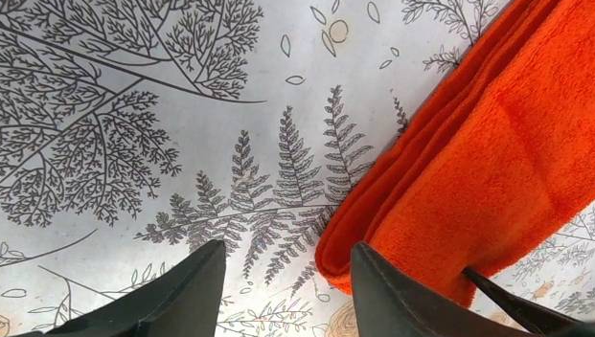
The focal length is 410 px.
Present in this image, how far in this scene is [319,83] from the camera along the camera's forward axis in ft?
0.48

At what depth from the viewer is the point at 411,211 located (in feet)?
0.60

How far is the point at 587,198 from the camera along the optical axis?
230mm

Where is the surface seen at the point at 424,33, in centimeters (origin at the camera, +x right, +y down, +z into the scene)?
(4.7, -5.0, 15.6)

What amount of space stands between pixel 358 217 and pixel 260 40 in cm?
8.7

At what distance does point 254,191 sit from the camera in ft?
0.52

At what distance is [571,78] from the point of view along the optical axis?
18.5 cm

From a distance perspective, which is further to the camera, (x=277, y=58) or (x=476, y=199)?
(x=476, y=199)

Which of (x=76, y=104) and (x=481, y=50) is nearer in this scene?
(x=76, y=104)

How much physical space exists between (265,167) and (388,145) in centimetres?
5.5

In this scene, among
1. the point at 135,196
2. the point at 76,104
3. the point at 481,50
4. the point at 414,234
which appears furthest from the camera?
the point at 414,234

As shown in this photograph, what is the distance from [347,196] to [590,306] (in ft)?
1.16

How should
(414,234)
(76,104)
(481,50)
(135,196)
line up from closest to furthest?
(76,104)
(135,196)
(481,50)
(414,234)

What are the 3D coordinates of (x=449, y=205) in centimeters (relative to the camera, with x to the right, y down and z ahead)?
(7.1, 1.7, 19.2)

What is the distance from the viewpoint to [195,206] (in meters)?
0.15

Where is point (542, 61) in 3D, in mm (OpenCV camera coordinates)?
(101, -44, 173)

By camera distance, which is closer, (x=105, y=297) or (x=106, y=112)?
(x=106, y=112)

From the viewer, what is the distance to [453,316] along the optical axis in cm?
8.0

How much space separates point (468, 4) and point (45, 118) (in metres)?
0.15

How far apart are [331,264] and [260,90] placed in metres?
0.09

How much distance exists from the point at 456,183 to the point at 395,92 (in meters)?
0.05

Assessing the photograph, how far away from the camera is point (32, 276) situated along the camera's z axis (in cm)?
13.5

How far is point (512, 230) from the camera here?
0.22 metres
